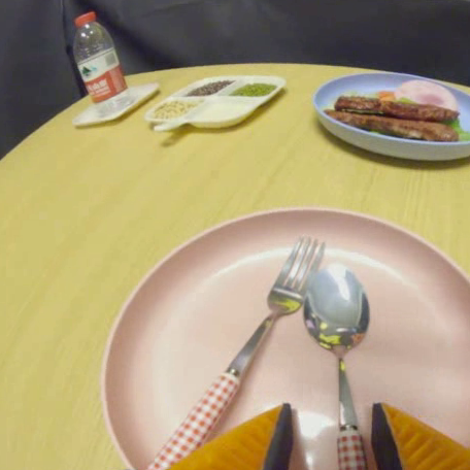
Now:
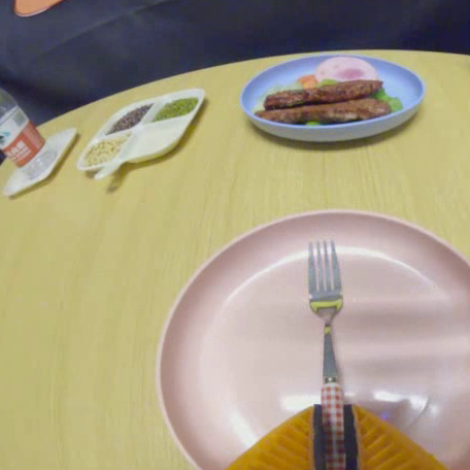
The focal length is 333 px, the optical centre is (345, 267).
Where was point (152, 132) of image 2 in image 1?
[223, 104]
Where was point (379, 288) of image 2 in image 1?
[384, 308]
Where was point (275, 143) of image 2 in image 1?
[333, 144]
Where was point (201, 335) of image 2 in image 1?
[178, 299]
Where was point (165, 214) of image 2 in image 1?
[202, 180]
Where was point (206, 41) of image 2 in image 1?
[308, 39]
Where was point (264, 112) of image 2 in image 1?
[332, 111]
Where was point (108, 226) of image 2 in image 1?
[146, 176]
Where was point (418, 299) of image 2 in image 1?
[419, 330]
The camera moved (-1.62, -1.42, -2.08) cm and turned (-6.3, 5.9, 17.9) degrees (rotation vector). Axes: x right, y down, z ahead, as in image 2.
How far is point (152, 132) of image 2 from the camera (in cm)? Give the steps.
In image 1: (223, 104)
Lens distortion: too large to triangulate
Estimated depth ≈ 29.8 cm
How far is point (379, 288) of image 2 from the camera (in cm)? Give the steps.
In image 1: (384, 308)
Lens distortion: too large to triangulate
Estimated depth ≈ 20.8 cm
